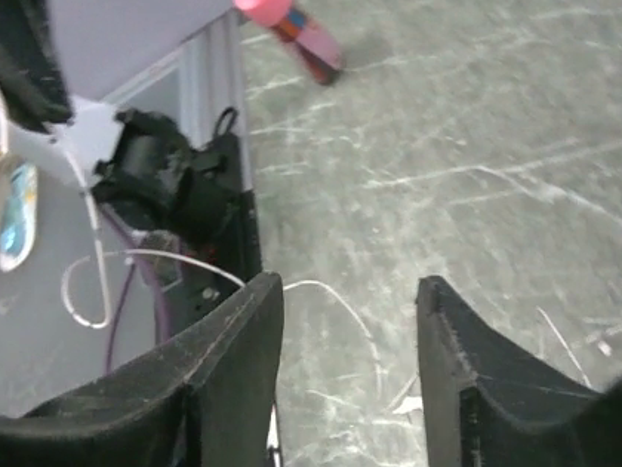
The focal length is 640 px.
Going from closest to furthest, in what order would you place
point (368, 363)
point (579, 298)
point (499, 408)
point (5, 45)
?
1. point (499, 408)
2. point (5, 45)
3. point (579, 298)
4. point (368, 363)

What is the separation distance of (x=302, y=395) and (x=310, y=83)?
0.317 m

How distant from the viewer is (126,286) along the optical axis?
691 mm

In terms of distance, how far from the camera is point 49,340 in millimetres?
734

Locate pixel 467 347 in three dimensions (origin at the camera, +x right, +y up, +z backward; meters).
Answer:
(0.023, -0.017, -0.095)

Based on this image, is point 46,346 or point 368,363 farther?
point 46,346

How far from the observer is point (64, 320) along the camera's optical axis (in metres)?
0.733

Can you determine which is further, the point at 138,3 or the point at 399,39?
the point at 138,3

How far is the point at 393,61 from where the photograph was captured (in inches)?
23.90

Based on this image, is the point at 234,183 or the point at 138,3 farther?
the point at 138,3

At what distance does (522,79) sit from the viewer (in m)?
0.513

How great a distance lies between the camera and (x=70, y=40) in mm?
811

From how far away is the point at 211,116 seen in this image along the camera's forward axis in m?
0.732

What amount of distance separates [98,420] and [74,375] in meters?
0.661

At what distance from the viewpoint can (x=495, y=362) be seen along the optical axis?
88mm

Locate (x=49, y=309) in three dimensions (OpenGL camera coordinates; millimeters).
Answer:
(-291, -84, -757)

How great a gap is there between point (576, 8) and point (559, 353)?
0.950 feet

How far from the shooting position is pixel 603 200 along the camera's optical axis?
0.433m

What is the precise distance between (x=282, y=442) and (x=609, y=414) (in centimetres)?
50.3

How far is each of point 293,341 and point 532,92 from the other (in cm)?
28.3

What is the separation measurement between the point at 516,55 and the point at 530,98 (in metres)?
0.048

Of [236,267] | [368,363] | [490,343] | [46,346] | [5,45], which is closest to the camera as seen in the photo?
[490,343]

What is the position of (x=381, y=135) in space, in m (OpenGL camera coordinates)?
(0.065, 0.089, -0.579)
